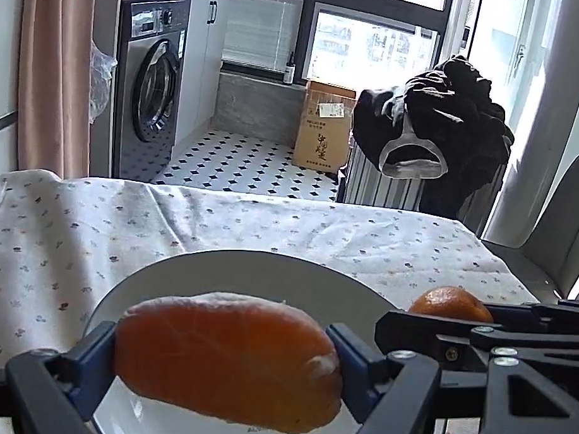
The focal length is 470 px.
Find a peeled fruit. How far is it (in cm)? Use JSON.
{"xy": [238, 358], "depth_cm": 11.9}
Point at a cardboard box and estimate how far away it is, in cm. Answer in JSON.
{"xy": [323, 136], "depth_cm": 241.7}
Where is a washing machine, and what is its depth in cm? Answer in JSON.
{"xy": [151, 28], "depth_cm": 167.0}
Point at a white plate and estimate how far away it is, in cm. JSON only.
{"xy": [137, 427], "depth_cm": 21.5}
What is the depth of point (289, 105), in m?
2.68
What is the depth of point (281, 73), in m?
2.74
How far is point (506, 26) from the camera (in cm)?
153.2
